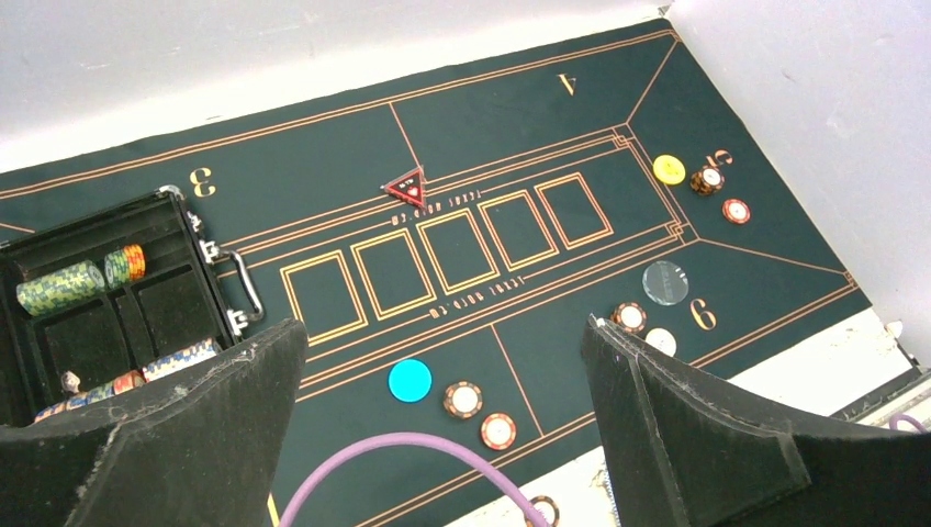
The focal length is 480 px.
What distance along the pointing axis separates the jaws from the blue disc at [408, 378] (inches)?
7.2
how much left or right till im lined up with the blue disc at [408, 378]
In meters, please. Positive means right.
-0.064
